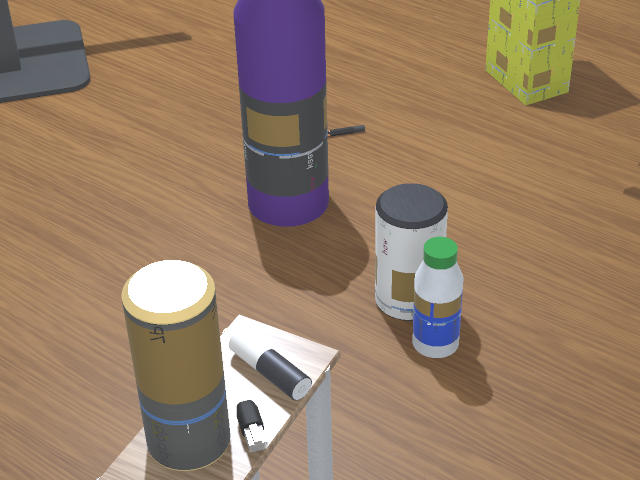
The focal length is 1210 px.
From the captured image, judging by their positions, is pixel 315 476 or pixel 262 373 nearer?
pixel 262 373

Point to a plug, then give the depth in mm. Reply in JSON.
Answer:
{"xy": [251, 425], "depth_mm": 767}

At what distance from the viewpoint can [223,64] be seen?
1.538 metres

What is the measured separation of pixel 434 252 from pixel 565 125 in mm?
422

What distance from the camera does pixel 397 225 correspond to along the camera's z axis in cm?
109.2

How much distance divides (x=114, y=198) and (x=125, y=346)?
234 millimetres

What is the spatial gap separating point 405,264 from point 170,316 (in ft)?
1.560

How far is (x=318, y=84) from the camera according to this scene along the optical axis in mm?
1194

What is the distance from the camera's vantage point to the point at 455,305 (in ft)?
3.586

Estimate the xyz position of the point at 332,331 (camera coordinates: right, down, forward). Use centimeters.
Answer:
(1.2, 8.7, 115.9)

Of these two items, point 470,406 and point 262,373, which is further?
point 470,406

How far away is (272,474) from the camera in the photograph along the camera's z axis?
102.7cm

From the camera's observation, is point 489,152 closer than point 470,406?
No

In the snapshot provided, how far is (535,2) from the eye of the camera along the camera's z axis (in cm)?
136.2

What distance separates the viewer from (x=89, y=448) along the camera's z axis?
1.053 m

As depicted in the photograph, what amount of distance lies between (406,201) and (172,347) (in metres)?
0.470

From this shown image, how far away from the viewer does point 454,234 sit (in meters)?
1.267

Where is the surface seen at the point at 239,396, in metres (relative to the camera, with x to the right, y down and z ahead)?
(-0.053, 0.104, 0.803)
